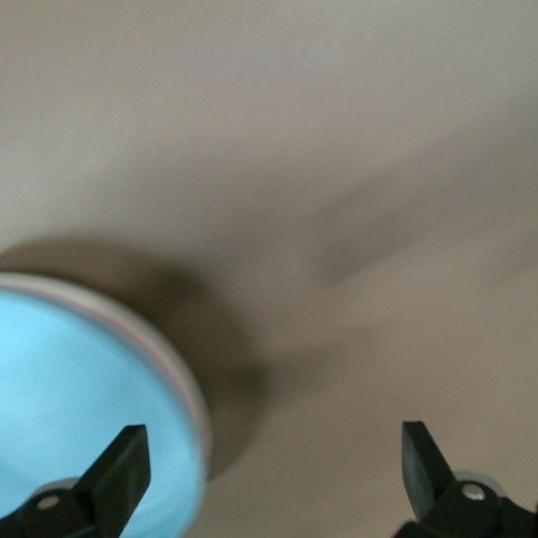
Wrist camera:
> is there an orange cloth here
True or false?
False.
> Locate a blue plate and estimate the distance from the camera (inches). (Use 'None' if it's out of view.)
(46, 392), 9.7 inches
